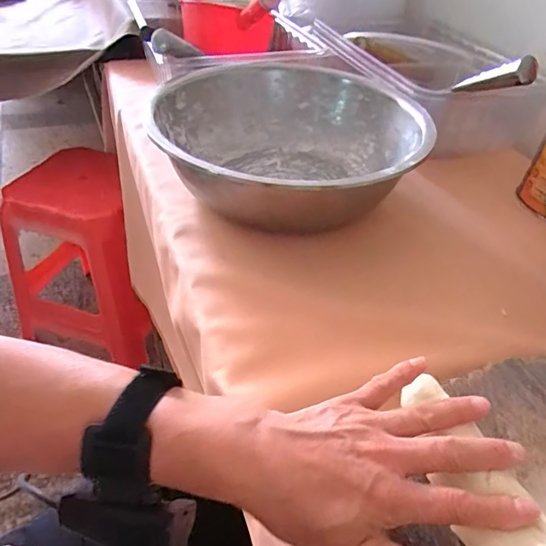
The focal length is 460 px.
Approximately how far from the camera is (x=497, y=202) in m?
0.625

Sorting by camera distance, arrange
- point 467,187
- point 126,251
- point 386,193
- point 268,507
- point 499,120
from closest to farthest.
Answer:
point 268,507 < point 386,193 < point 467,187 < point 499,120 < point 126,251

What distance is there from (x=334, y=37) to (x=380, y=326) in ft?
1.985

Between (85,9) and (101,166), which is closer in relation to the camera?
(101,166)

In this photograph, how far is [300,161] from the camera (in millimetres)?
677

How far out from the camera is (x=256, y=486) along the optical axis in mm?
232

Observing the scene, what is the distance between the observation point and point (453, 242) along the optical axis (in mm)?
582

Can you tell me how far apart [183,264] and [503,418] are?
1.077 feet

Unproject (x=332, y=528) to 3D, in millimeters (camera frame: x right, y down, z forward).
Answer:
(30, 127, 228)

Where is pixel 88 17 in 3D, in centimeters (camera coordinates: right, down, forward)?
(-47.5, -65.6, 117.9)

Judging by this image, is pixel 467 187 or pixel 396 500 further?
pixel 467 187

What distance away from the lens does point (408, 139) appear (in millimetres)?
585

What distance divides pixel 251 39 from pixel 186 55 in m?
0.242

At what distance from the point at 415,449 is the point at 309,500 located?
67 mm

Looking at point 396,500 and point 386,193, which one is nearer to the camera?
point 396,500

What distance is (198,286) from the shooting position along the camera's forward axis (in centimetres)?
46.5

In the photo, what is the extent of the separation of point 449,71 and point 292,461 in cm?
82.2

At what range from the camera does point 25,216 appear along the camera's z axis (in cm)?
98.8

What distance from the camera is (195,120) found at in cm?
64.1

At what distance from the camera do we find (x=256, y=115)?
0.702 meters

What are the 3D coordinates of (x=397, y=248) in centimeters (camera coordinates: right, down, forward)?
(15.5, -3.0, 56.9)

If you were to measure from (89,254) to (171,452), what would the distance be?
2.769ft

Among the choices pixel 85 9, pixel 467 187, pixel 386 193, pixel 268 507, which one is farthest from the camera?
pixel 85 9
